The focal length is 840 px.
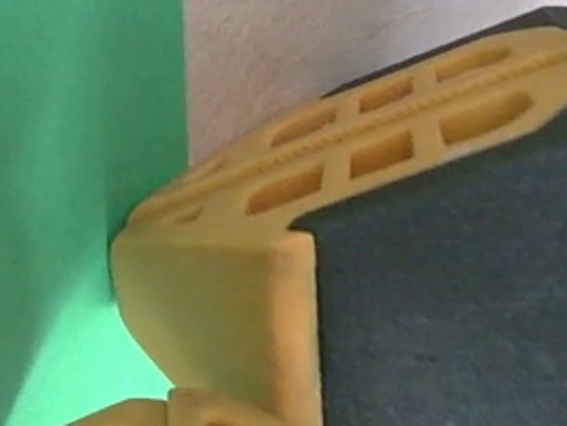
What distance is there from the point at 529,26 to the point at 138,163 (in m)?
0.06

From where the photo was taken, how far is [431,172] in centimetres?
8.6

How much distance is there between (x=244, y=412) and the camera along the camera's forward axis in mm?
87

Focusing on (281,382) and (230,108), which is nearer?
(281,382)

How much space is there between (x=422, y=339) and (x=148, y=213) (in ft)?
0.14

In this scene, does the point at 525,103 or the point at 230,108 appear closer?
the point at 525,103

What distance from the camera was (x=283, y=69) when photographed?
12.7 cm

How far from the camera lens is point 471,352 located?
91 millimetres

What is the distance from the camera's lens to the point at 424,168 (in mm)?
87

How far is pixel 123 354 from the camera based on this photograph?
12.6 cm

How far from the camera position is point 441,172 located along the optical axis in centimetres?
8.5

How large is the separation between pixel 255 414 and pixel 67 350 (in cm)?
4.1

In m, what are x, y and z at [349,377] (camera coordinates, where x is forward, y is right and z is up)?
(0.093, 0.007, -0.017)

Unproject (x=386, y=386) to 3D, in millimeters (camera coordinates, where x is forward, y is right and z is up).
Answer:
(93, 10, -18)

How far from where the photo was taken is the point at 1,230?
0.10 m

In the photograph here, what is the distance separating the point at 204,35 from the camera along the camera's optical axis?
0.11 metres

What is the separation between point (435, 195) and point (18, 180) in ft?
0.17

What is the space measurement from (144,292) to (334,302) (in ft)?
0.10

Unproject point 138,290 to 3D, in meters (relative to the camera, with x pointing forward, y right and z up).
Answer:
(0.112, -0.020, -0.010)

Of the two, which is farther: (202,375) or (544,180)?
(202,375)
